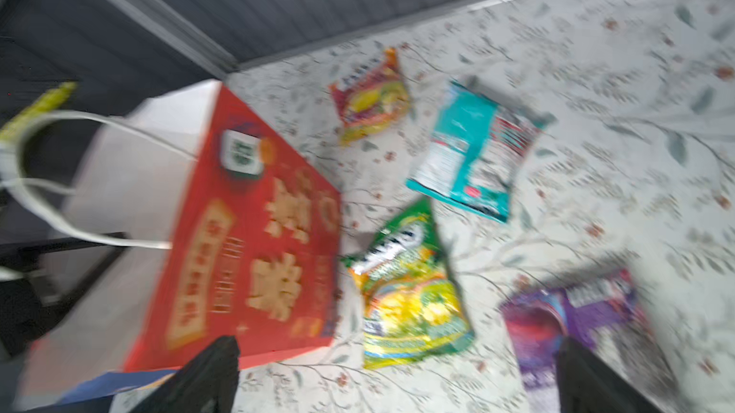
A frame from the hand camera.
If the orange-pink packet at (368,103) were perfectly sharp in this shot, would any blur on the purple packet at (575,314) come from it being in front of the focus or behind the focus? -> in front of the focus
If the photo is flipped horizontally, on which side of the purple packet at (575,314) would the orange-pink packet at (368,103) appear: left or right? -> right
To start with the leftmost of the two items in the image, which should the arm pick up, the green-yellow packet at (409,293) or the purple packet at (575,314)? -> the green-yellow packet
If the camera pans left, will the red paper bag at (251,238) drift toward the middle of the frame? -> yes
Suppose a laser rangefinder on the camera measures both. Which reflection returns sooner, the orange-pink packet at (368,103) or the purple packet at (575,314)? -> the purple packet
